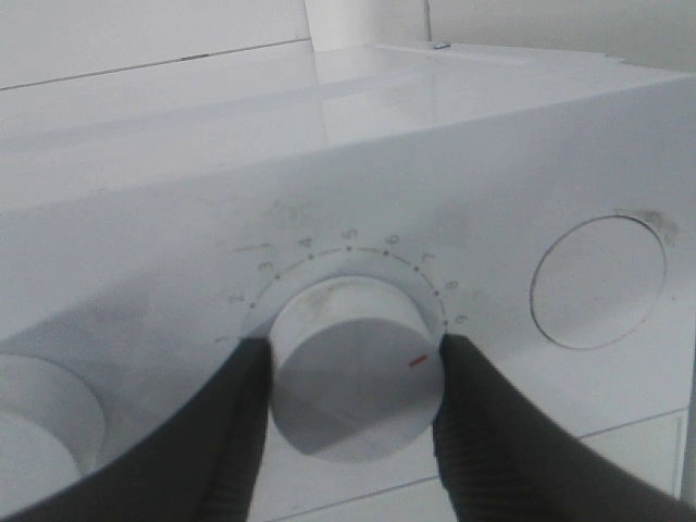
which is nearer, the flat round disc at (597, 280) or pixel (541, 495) Pixel (541, 495)
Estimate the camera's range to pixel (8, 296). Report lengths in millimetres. 113 mm
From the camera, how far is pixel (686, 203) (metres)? 0.139 m
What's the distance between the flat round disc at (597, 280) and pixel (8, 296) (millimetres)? 137 mm
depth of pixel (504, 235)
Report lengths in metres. 0.130 m
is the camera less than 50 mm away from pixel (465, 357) No
